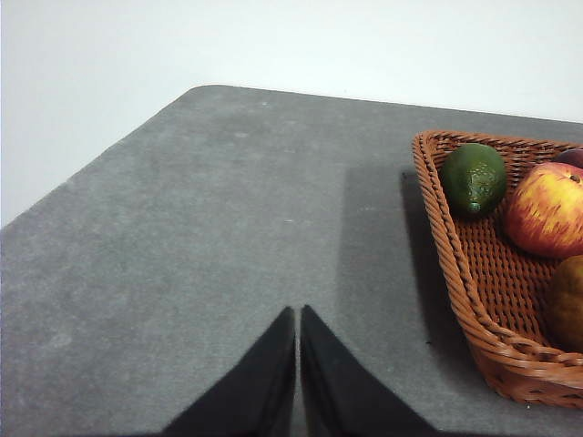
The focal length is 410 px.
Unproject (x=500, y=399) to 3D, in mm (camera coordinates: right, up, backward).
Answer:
(114, -102, -235)

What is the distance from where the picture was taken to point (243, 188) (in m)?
0.418

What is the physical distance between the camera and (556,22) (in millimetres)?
609

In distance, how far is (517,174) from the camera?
1.347ft

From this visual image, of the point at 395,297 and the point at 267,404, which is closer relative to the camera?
the point at 267,404

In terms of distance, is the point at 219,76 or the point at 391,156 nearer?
the point at 391,156

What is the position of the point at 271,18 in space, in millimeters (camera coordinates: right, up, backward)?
(-41, 312, -645)

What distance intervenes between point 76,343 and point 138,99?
0.582 m

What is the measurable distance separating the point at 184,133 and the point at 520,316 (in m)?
0.421

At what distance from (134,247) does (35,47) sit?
1.895 feet

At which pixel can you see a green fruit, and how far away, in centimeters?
[474, 177], 35.5 centimeters

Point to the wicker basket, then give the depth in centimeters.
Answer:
(460,264), 23.9 centimeters

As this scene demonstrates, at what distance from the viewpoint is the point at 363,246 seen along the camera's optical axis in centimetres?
34.9

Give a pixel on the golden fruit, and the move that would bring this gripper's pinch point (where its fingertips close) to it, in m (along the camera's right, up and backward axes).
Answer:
(567, 302), offset (0.160, -0.020, -0.124)

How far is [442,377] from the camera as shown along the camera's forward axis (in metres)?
0.245

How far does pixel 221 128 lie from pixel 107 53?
30.4 cm

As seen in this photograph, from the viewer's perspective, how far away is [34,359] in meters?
0.236

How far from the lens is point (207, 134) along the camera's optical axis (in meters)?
0.531

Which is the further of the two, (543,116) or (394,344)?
(543,116)

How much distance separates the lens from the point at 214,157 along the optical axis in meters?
0.471
